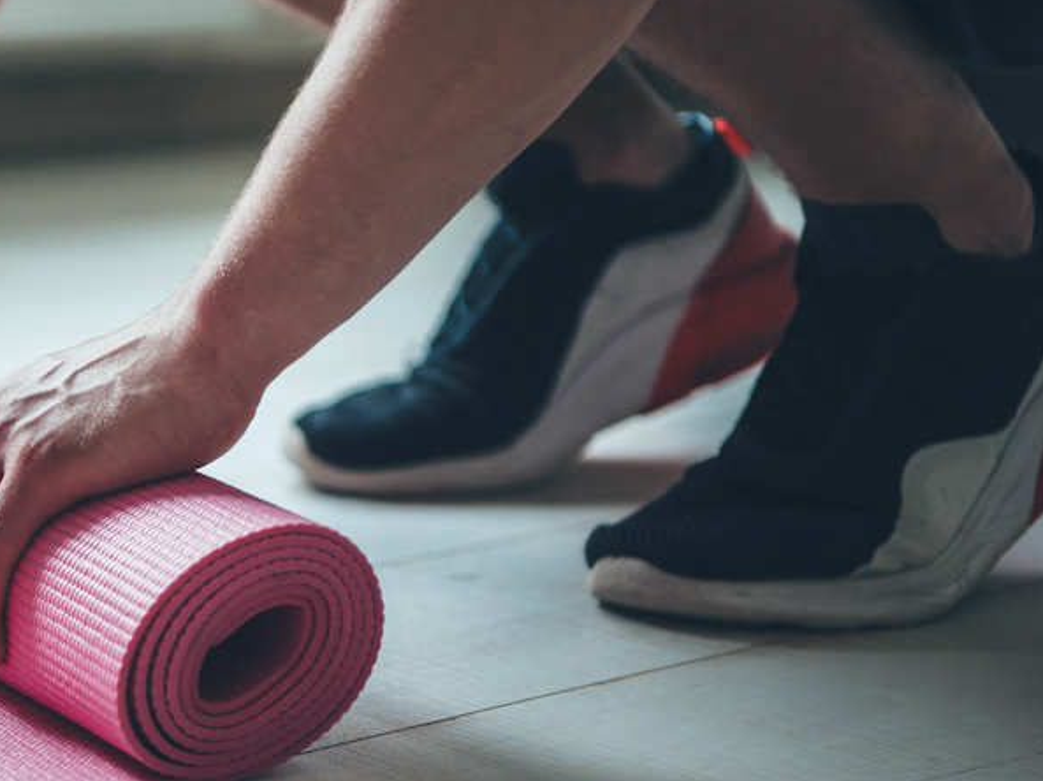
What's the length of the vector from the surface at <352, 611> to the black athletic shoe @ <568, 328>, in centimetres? ~36.2 cm.
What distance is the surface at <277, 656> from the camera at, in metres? ~0.932 m.
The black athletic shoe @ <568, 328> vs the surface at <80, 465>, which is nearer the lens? The surface at <80, 465>.
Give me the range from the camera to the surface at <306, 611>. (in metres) ~0.927 m.
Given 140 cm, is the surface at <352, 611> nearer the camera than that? Yes.
